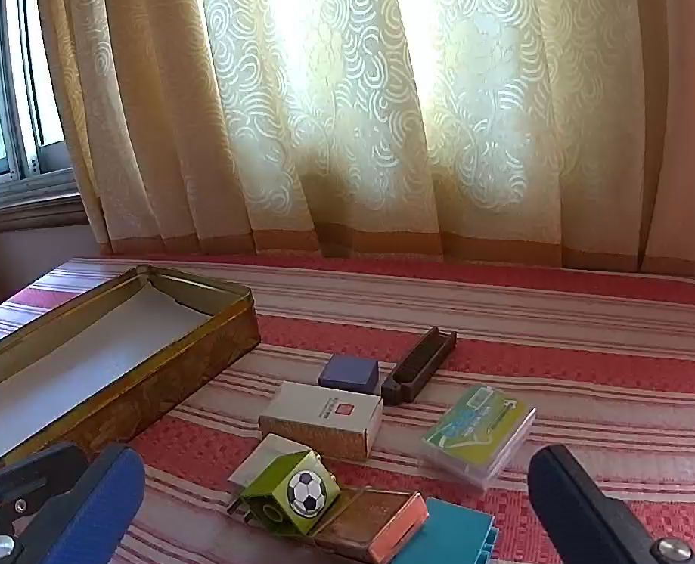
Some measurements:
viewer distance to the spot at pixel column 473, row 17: 17 in
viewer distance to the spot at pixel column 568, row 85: 18 in
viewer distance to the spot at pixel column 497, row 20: 16 in
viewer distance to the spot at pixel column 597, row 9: 15 in
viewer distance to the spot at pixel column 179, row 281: 20 in
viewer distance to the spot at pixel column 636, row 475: 10 in
